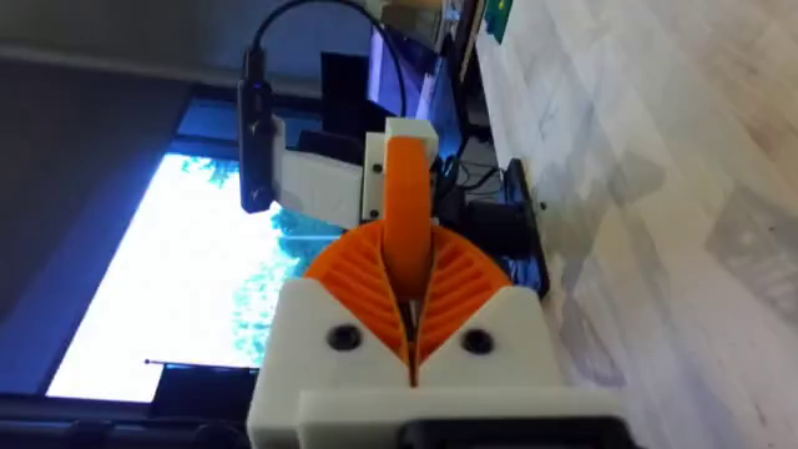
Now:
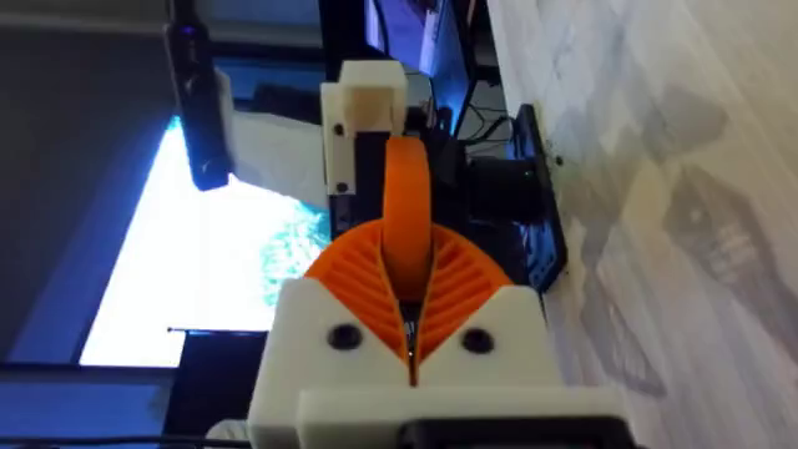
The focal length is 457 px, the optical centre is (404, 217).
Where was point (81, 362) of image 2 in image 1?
[48, 393]
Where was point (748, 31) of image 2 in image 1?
[677, 117]
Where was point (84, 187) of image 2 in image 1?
[72, 215]
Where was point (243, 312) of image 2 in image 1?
[222, 348]
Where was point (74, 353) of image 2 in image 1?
[42, 382]
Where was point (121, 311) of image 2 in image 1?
[97, 342]
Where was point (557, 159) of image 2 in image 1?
[541, 204]
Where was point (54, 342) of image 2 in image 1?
[21, 370]
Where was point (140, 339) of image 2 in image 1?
[113, 372]
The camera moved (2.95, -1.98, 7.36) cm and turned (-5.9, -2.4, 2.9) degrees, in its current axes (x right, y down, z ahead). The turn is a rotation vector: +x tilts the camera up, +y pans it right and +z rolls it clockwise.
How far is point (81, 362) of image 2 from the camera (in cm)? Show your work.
Same point in image 1: (48, 393)
Lens distortion: small
Without the rotation = (48, 393) rotated by (5.9, 2.4, -2.9) degrees = (97, 352)
Parallax in x = 97 − 81 = 16 px
Pixels from centre = 97 − 404 = -307 px
Depth = (focal length × move right − pixels from centre × move ahead) / parallax = (457 × 2.95 − (-307) × 7.36) / 16 = (1348.15 − (-2259.52)) / 16 = 3607.67 / 16 = 225.5 cm
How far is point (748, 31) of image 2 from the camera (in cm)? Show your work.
Same point in image 1: (677, 117)
Lens distortion: small
Without the rotation = (677, 117) rotated by (5.9, 2.4, -2.9) degrees = (706, 48)
Parallax in x = 706 − 748 = -42 px
Pixels from centre = 706 − 404 = 302 px
Depth = (focal length × move right − pixels from centre × move ahead) / parallax = (457 × 2.95 − 302 × 7.36) / (-42) = (1348.15 − 2222.72) / (-42) = -874.57 / (-42) = 20.8 cm
